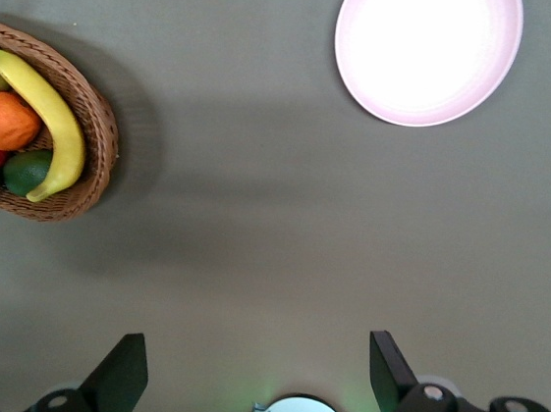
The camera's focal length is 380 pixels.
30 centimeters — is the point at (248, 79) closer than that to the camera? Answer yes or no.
No

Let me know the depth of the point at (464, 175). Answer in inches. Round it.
Roughly 19 inches

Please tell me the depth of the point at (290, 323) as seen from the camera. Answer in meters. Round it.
Roughly 0.61 meters

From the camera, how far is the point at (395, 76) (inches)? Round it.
Roughly 17 inches

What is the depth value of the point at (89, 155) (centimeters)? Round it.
Roughly 54 centimeters

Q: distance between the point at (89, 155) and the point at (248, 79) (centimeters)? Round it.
Roughly 25 centimeters

